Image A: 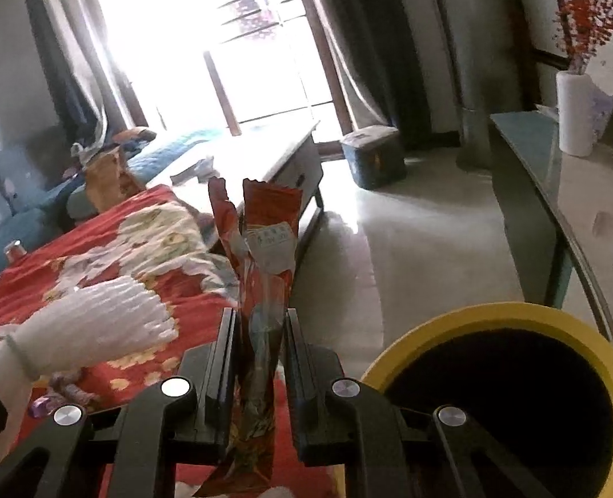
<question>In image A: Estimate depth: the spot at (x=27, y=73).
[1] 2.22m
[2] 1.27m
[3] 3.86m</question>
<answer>[1] 2.22m</answer>
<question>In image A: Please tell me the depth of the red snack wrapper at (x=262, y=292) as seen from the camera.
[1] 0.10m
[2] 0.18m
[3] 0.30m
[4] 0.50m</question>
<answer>[1] 0.10m</answer>
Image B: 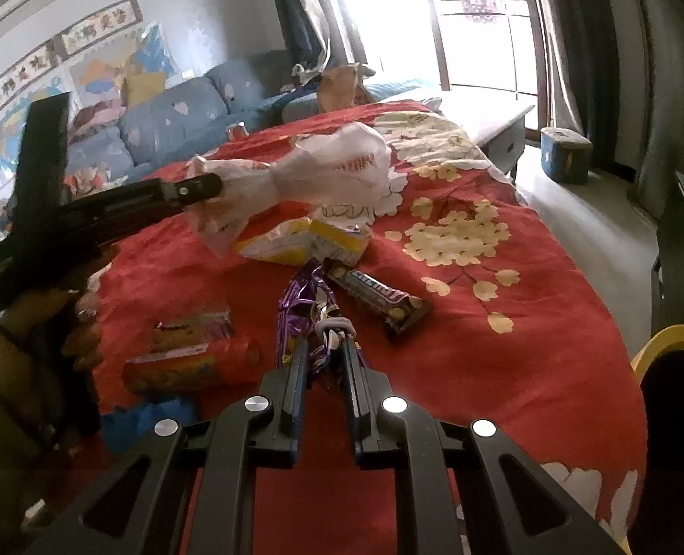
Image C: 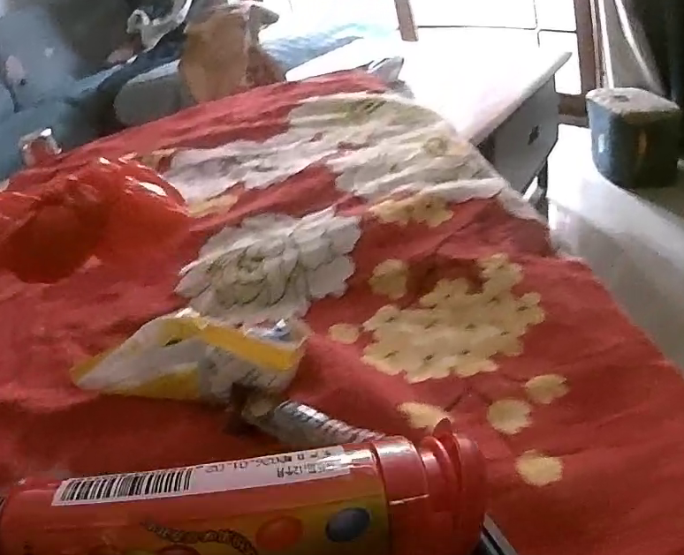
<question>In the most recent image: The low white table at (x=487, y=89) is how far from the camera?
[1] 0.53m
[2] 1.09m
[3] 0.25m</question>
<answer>[2] 1.09m</answer>
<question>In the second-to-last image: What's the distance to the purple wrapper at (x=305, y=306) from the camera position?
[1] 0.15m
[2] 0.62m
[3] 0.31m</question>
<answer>[1] 0.15m</answer>
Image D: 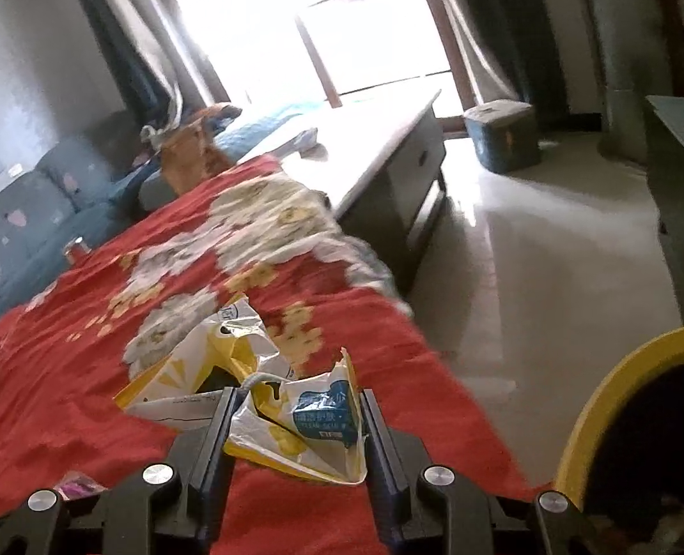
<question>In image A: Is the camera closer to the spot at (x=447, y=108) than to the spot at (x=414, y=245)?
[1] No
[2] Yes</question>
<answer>[1] No</answer>
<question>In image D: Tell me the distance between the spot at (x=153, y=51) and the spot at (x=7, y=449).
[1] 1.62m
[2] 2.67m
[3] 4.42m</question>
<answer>[2] 2.67m</answer>
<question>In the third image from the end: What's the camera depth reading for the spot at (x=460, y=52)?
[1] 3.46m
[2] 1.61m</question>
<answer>[2] 1.61m</answer>
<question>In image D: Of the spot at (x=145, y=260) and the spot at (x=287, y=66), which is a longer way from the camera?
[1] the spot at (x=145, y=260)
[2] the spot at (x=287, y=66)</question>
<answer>[2] the spot at (x=287, y=66)</answer>
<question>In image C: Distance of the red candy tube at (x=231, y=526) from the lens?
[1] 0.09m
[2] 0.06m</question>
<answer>[1] 0.09m</answer>
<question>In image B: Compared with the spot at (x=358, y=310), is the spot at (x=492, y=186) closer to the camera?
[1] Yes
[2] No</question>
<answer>[2] No</answer>
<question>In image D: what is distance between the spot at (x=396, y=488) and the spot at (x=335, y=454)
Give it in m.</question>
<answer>0.03m.</answer>
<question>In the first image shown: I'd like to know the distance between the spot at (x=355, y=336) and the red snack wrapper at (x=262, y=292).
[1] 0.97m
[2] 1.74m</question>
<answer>[1] 0.97m</answer>
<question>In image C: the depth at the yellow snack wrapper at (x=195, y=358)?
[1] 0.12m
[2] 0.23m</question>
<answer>[2] 0.23m</answer>
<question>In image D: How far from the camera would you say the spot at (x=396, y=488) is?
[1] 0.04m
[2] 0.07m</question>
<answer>[2] 0.07m</answer>
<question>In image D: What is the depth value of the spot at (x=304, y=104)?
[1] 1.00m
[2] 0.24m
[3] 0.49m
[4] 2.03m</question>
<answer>[4] 2.03m</answer>
